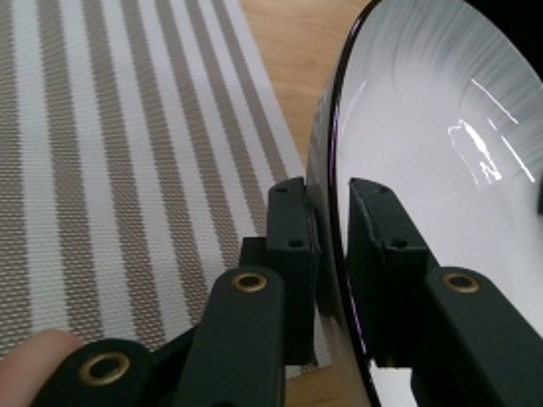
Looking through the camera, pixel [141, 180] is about 0.204 m away.
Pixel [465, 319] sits 0.061 m from the camera.
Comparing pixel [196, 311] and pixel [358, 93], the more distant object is pixel [196, 311].
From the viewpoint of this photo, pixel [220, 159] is 0.235 m away.
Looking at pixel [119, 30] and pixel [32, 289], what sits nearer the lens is pixel [32, 289].
